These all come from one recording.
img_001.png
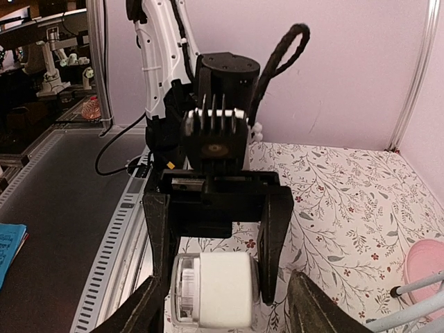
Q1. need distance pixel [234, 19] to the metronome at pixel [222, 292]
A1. approximately 63.2 cm

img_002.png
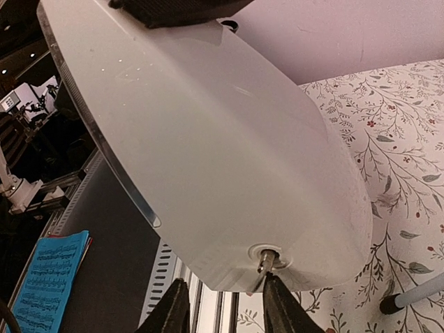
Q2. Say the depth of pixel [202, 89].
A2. approximately 7.2 cm

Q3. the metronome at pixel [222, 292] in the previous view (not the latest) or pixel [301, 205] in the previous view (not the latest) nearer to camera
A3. the metronome at pixel [222, 292] in the previous view (not the latest)

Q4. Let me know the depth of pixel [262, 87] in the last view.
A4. approximately 9.6 cm

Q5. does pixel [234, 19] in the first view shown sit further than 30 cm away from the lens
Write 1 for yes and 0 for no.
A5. 1

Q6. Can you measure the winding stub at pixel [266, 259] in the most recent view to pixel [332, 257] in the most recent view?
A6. approximately 3.0 cm

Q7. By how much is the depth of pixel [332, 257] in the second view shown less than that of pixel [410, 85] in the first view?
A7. 51.4 cm

